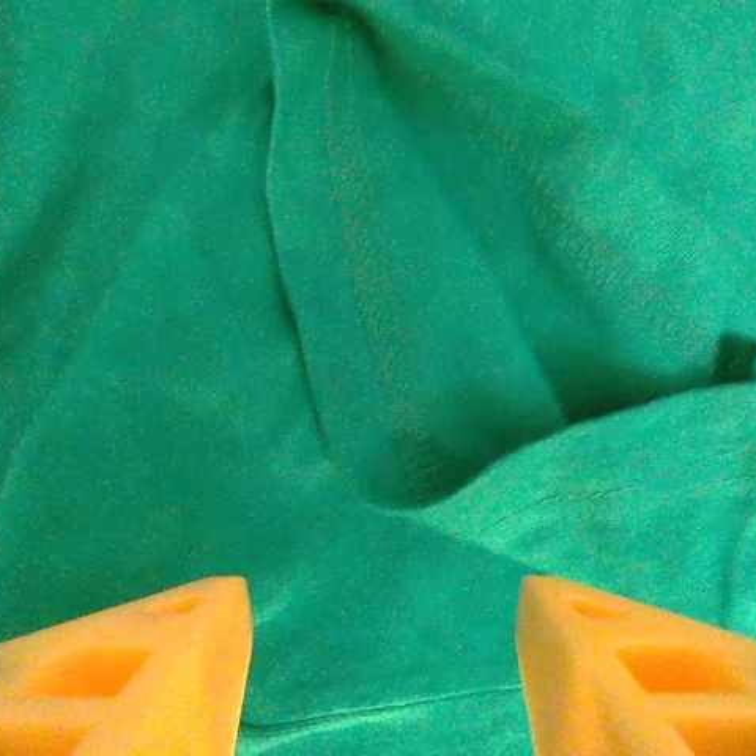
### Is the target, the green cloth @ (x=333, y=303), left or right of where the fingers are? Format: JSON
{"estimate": "left"}

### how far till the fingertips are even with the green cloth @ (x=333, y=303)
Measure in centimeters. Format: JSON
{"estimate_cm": 4.8}

